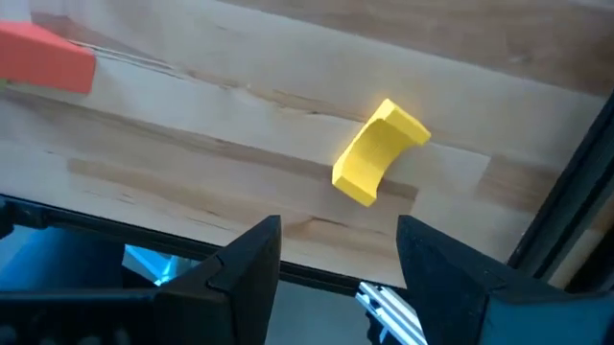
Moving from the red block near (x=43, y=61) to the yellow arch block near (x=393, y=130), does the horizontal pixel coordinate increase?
yes
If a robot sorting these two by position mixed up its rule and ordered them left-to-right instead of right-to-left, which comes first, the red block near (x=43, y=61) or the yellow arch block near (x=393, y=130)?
the red block
